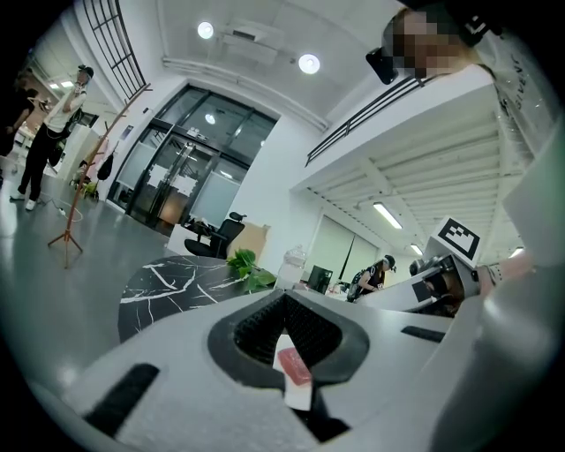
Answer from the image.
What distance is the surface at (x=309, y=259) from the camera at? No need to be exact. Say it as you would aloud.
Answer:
thirteen feet
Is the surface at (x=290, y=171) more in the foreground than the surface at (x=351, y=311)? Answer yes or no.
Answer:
no
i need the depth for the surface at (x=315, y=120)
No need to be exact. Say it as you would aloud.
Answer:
eleven feet
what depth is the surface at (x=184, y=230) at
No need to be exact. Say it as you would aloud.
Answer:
seven feet
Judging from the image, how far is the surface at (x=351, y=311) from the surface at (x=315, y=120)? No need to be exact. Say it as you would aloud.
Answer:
sixteen feet
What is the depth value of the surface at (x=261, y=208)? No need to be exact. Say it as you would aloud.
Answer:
eleven feet
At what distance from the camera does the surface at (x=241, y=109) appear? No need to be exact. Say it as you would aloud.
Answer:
eleven feet
